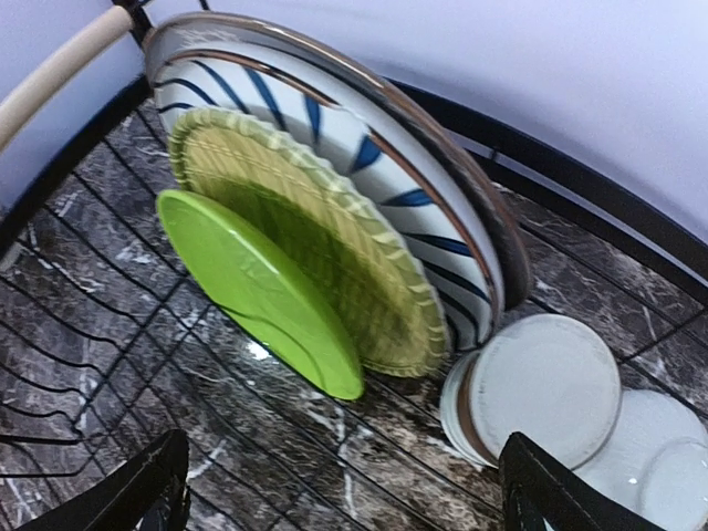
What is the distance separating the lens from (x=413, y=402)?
0.772 ft

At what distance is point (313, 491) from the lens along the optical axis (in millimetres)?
218

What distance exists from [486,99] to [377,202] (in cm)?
21.3

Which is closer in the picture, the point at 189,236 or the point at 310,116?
the point at 310,116

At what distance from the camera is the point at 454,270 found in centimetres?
12.8

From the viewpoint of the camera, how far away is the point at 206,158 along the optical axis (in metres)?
0.17

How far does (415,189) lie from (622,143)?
22.2 cm

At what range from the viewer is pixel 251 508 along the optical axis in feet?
0.71

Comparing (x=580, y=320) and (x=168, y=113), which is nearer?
(x=168, y=113)

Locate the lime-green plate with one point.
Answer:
(260, 292)

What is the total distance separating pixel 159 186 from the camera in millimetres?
356

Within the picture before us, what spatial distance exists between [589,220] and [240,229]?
277 mm

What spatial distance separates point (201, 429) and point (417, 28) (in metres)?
0.34

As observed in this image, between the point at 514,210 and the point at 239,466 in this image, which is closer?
the point at 239,466

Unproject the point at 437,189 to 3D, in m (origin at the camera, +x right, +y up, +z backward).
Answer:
(0.024, 0.020, -0.094)

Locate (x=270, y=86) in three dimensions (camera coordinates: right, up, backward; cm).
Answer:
(-2.4, 6.0, -11.5)

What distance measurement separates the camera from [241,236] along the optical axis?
0.443ft

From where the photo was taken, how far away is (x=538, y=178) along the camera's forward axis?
29.0 cm
